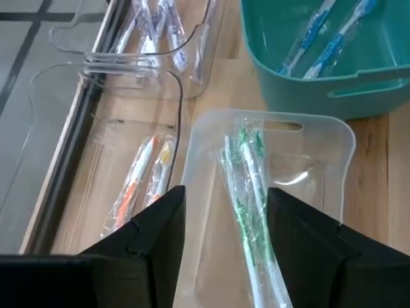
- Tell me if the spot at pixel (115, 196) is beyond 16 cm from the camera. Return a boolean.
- True
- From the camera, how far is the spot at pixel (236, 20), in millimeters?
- 392 mm.
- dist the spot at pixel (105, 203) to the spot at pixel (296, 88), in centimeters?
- 25.3 cm.
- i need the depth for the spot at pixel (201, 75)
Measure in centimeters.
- 36.3 cm.
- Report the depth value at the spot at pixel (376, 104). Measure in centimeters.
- 26.5 cm.
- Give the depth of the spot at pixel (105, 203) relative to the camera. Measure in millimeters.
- 337 mm.
